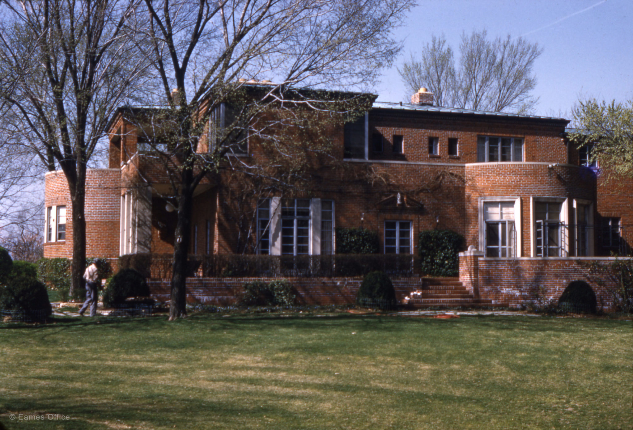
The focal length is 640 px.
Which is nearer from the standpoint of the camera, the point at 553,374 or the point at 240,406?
the point at 240,406

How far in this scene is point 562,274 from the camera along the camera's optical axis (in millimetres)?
20688

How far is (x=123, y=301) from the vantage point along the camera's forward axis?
57.4ft

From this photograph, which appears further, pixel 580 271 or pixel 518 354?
pixel 580 271

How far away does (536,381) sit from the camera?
397 inches

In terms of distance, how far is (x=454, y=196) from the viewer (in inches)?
984

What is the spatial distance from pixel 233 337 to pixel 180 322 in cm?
238

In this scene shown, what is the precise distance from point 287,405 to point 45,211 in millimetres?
24663

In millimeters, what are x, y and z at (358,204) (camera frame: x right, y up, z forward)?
(1557, 374, 23734)

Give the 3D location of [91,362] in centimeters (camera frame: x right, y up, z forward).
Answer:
(-394, -259, 1116)

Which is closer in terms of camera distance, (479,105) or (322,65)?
(322,65)

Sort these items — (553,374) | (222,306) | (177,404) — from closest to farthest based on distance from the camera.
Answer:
(177,404)
(553,374)
(222,306)

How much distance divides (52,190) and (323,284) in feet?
49.9

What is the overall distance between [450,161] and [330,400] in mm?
18675

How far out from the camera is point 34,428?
662cm

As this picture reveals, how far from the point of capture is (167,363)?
11250 mm

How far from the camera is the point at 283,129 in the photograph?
1819cm

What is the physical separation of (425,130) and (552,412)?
18.6 m

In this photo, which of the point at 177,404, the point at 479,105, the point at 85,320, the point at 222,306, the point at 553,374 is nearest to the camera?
the point at 177,404

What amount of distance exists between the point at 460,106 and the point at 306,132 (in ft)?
67.3

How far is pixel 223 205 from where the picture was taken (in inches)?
880

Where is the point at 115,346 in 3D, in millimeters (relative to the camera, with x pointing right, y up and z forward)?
(-4005, -2630, 12734)

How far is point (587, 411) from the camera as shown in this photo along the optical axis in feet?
28.0
